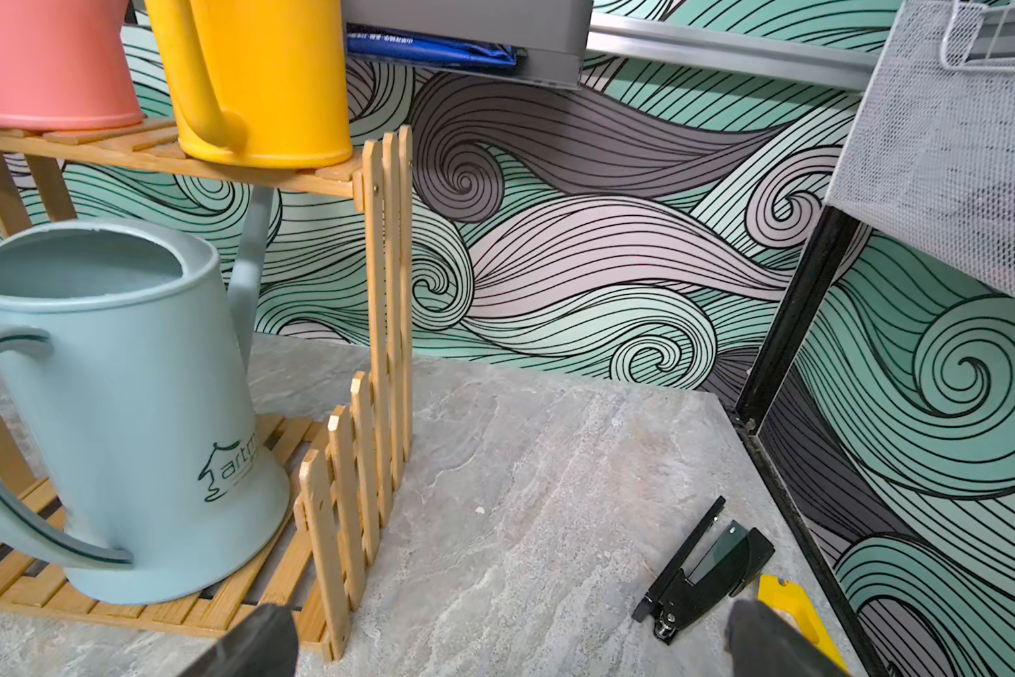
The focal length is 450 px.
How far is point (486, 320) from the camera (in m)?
0.64
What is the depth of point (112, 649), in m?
0.29
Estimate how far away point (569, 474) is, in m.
0.47
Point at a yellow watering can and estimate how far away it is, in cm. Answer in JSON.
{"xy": [246, 27], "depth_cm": 21.4}
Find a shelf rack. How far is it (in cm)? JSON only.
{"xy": [345, 454], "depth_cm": 27.6}
